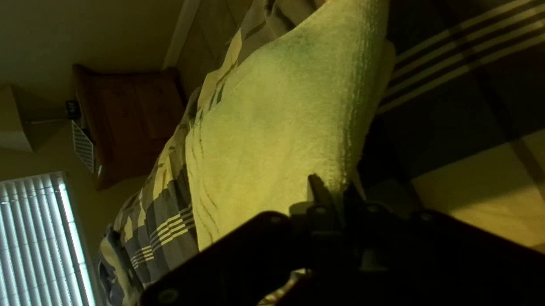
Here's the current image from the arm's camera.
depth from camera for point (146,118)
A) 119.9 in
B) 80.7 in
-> B) 80.7 in
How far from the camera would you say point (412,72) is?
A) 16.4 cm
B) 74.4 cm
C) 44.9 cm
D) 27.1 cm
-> D) 27.1 cm
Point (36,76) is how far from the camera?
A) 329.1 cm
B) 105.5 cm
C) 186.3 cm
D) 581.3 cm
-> C) 186.3 cm
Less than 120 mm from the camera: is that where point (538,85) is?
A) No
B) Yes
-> A) No
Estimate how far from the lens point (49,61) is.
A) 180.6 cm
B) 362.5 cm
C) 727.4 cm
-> A) 180.6 cm
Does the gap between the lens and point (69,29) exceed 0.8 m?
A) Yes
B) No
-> A) Yes
